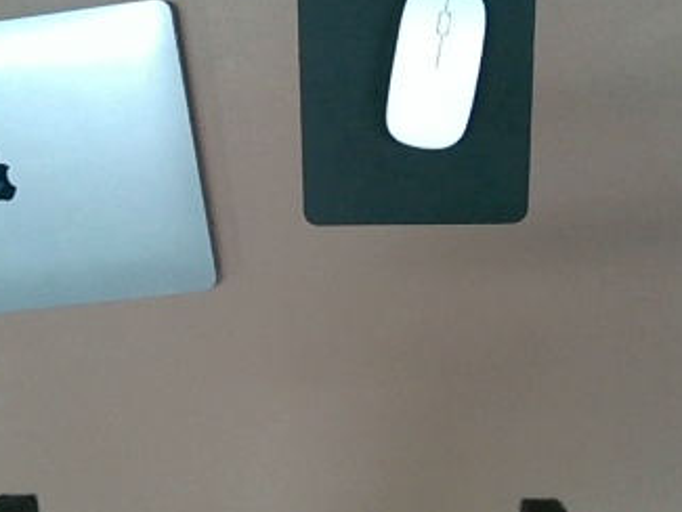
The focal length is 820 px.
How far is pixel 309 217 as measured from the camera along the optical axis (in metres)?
0.60

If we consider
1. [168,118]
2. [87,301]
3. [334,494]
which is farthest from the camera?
[334,494]

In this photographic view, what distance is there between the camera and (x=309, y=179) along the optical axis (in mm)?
596

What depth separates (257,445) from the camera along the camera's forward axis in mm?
660

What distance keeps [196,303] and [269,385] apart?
3.45 inches

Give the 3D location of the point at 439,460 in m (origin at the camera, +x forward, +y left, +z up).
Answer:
(0.661, -0.079, -0.165)

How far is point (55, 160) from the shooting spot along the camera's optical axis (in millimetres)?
586

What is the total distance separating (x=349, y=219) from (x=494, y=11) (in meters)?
0.18

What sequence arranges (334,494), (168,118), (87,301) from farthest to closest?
(334,494) → (87,301) → (168,118)

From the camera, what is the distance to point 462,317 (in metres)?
0.63

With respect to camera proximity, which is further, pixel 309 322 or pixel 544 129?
pixel 309 322

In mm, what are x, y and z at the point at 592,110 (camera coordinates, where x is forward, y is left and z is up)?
(579, -180, 104)

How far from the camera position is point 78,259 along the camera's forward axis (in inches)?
23.98

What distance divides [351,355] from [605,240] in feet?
0.69

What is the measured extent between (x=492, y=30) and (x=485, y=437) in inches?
12.41

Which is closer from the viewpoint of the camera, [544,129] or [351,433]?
[544,129]

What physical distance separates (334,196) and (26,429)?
31.7cm

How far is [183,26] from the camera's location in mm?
566

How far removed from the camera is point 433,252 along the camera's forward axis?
611 mm

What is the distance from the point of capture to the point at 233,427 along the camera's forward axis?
655mm

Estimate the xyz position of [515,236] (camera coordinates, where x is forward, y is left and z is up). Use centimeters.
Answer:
(60.7, -12.9, 1.5)

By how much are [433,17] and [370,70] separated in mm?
60
